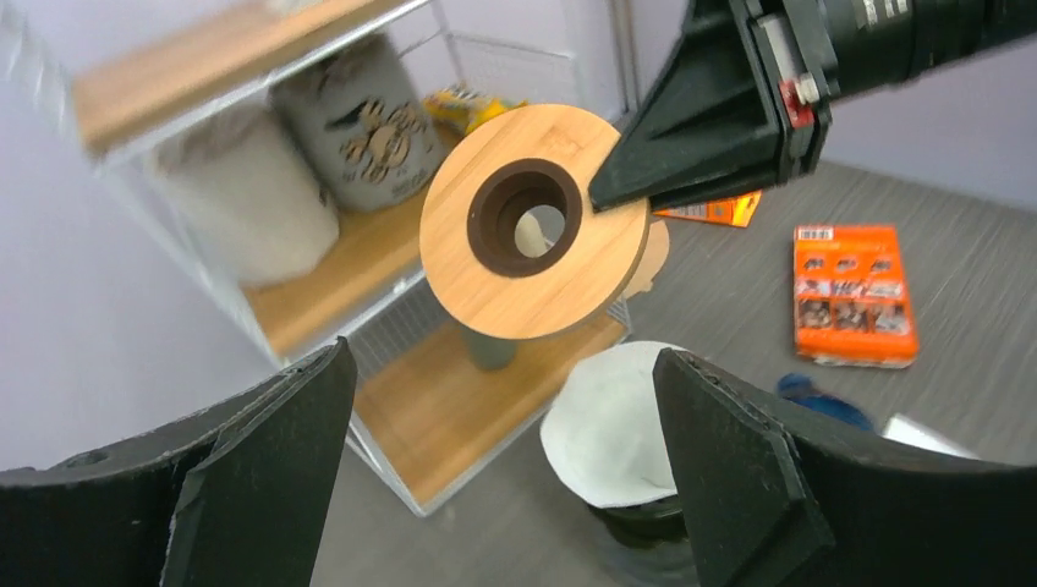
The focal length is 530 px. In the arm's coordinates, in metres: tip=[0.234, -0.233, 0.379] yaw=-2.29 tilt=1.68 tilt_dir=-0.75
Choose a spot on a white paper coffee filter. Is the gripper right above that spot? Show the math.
White paper coffee filter: pixel (603, 440)
Going straight down, the gripper lands: below the image
Error right in the image ≈ 0.012 m
Error up in the image ≈ 0.093 m
Image right, in the arm's axes = (cos(yaw), sin(yaw)) = (cos(-2.29), sin(-2.29)) = (-0.659, -0.752)
Image up, in the arm's axes = (-sin(yaw), cos(yaw)) = (0.752, -0.659)
Move = error right × image right + error up × image up = 0.012 × (-0.659, -0.752) + 0.093 × (0.752, -0.659) = (0.062, -0.070) m
Target = tip + move = (0.234, -0.233) + (0.062, -0.070) = (0.296, -0.303) m
Distance to move = √(0.062² + (-0.070)²) = 0.094 m
Lined up (within 0.02 m)? 0.094 ≥ 0.02, so no
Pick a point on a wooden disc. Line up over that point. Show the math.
Wooden disc: pixel (524, 164)
Going straight down, the gripper lands: below the image
Error right in the image ≈ 0.002 m
Error up in the image ≈ 0.139 m
Image right, in the arm's axes = (cos(yaw), sin(yaw)) = (cos(-2.29), sin(-2.29)) = (-0.659, -0.752)
Image up, in the arm's axes = (-sin(yaw), cos(yaw)) = (0.752, -0.659)
Move = error right × image right + error up × image up = 0.002 × (-0.659, -0.752) + 0.139 × (0.752, -0.659) = (0.103, -0.093) m
Target = tip + move = (0.234, -0.233) + (0.103, -0.093) = (0.337, -0.326) m
Distance to move = √(0.103² + (-0.093)²) = 0.139 m
Already lined up (within 0.02 m)? 0.139 ≥ 0.02, so no
